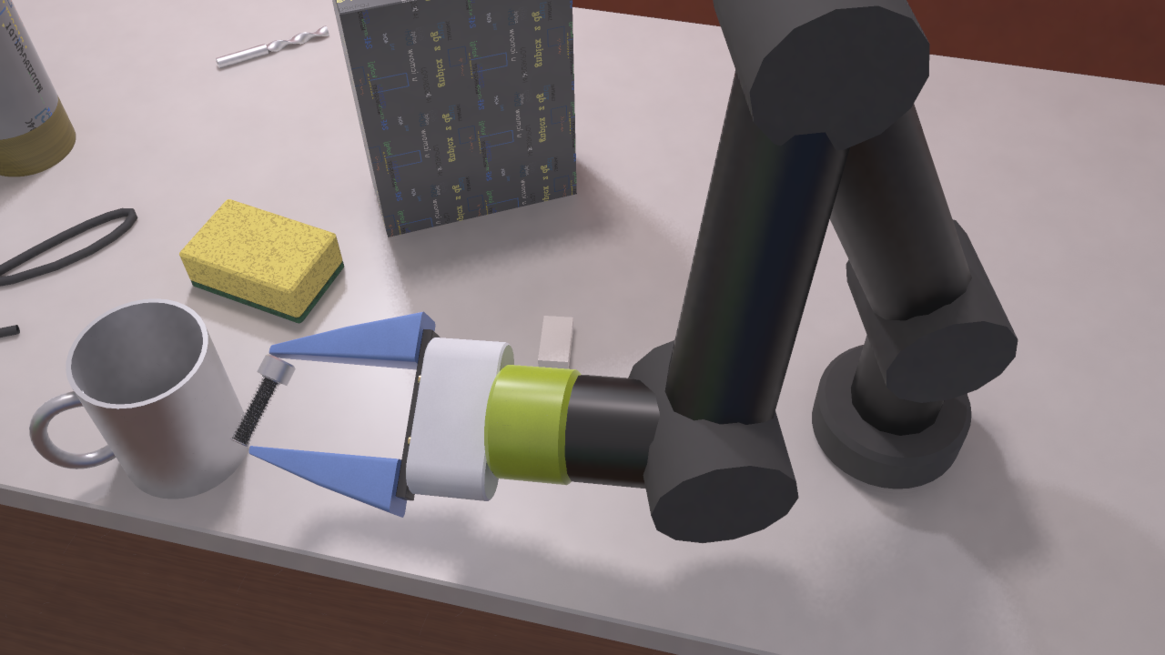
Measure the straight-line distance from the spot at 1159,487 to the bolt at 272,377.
Somewhere around 0.557 meters.
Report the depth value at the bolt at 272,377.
Around 0.621 meters.
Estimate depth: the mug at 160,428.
I'd say 0.654 meters.
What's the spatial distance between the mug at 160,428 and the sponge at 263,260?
Just about 0.177 meters.
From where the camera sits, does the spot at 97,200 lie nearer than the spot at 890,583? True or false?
False
